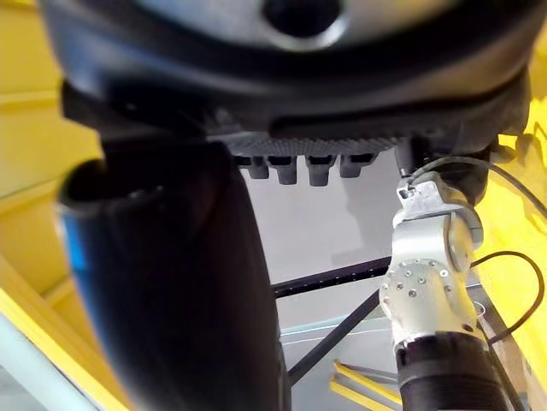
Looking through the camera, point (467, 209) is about 25.1cm away.
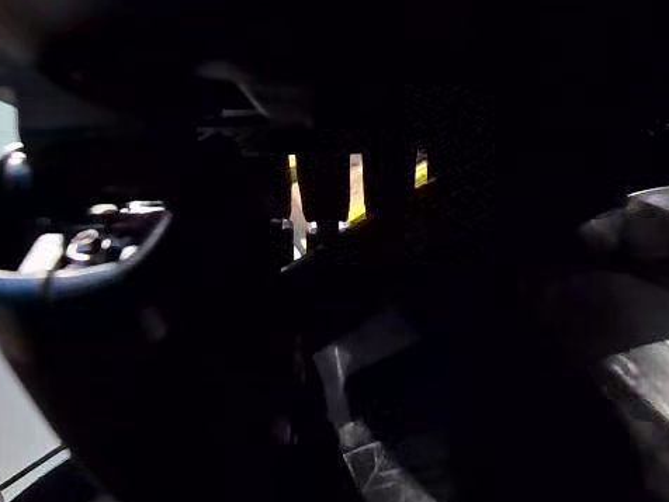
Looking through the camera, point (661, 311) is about 9.8cm away.
